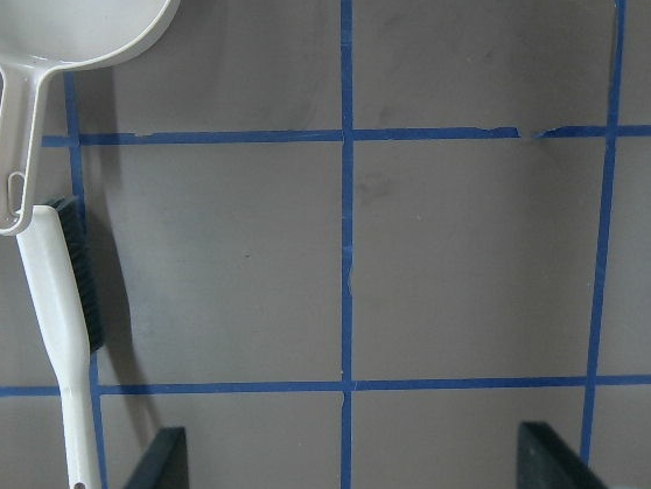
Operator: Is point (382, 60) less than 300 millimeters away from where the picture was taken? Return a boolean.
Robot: false
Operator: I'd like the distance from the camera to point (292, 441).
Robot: 535 millimeters
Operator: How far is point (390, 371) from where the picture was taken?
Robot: 525 millimeters
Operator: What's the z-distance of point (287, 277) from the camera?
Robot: 504 millimeters
